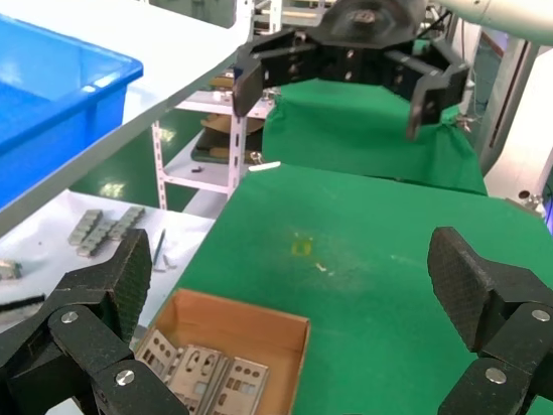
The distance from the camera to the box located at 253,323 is 555 mm.
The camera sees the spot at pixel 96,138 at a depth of 393 mm.
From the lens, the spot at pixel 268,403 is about 493 mm away.
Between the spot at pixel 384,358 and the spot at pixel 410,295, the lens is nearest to the spot at pixel 384,358.
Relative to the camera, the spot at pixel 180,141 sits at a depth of 2634 mm.
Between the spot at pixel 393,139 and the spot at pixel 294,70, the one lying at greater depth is the spot at pixel 393,139.
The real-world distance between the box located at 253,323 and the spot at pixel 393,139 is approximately 1013 mm.
